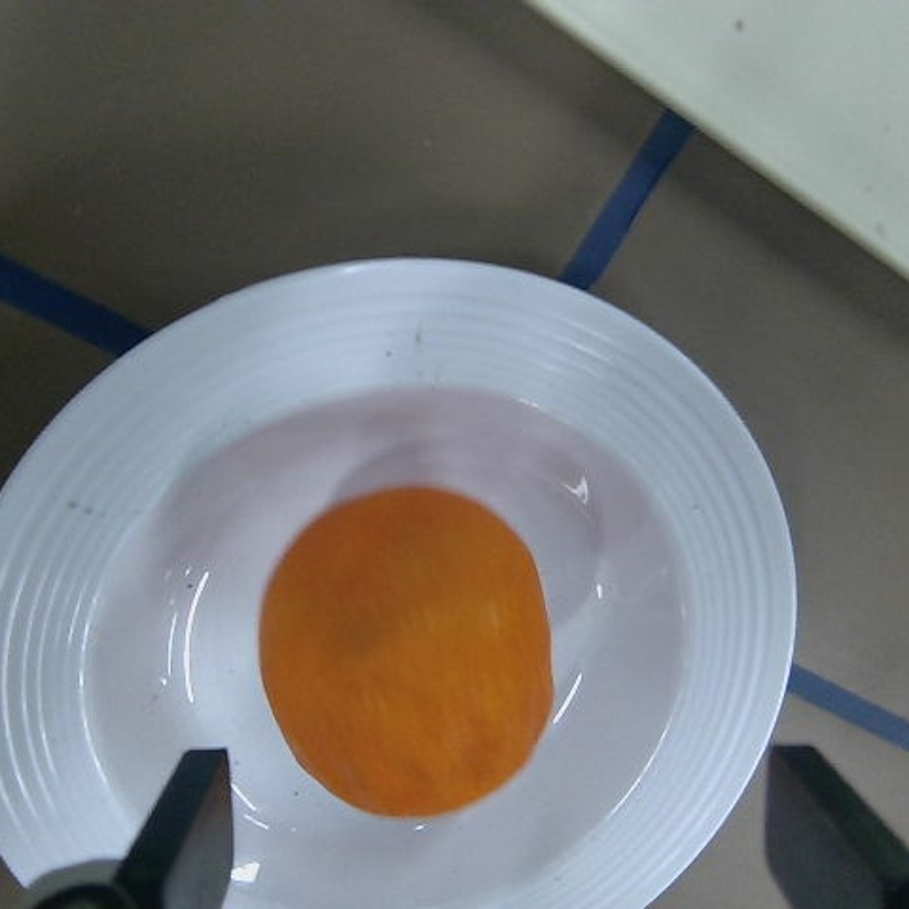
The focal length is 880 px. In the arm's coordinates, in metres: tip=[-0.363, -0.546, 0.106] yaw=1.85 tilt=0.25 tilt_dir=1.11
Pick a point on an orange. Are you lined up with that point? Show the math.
Orange: at (406, 635)
Where the gripper would land: (417, 603)
Offset right in the picture ~ -0.003 m
Offset up in the picture ~ -0.007 m
Picture right, in the arm's axes = (cos(yaw), sin(yaw)) = (cos(1.85), sin(1.85)) = (-0.276, 0.961)
Picture up, in the arm's axes = (-sin(yaw), cos(yaw)) = (-0.961, -0.276)
Move = offset right * picture right + offset up * picture up = -0.003 * (-0.276, 0.961) + (-0.007) * (-0.961, -0.276) = (0.008, -0.001) m
Goal = tip + move = (-0.363, -0.546) + (0.008, -0.001) = (-0.355, -0.547) m
Distance to move = sqrt(0.008**2 + (-0.001)**2) = 0.008 m
Lined up (within 0.02 m)? 0.008 < 0.02, so yes
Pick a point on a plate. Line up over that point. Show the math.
Plate: at (322, 387)
Where the gripper would land: (417, 603)
Offset right in the picture ~ -0.022 m
Offset up in the picture ~ 0.058 m
Picture right, in the arm's axes = (cos(yaw), sin(yaw)) = (cos(1.85), sin(1.85)) = (-0.276, 0.961)
Picture up, in the arm's axes = (-sin(yaw), cos(yaw)) = (-0.961, -0.276)
Move = offset right * picture right + offset up * picture up = -0.022 * (-0.276, 0.961) + 0.058 * (-0.961, -0.276) = (-0.050, -0.037) m
Goal = tip + move = (-0.363, -0.546) + (-0.050, -0.037) = (-0.413, -0.583) m
Distance to move = sqrt((-0.050)**2 + (-0.037)**2) = 0.062 m
Lined up before the move (within 0.02 m)? 0.062 >= 0.02, so no
